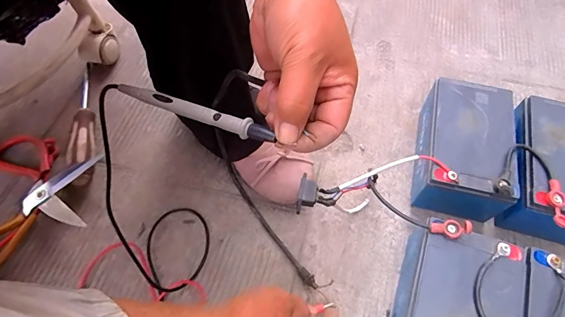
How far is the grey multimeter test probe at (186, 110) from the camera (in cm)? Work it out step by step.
Edge pixels: (118, 90), (274, 135)
Physical size across the view: about 11.3 cm
Apparent size = sqrt((274 - 118)^2 + (135 - 90)^2) = 162 px
Focal length: about 360 px
Distance = focal length * physical size / apparent size = 360 * 11.3 / 162 = 25.1 cm
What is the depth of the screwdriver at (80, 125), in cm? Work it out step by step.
Edge pixels: (89, 65), (75, 186)
Physical size across the view: about 17.5 cm
Apparent size = sqrt((89 - 75)^2 + (186 - 65)^2) = 122 px
Distance = focal length * physical size / apparent size = 360 * 17.5 / 122 = 51.6 cm
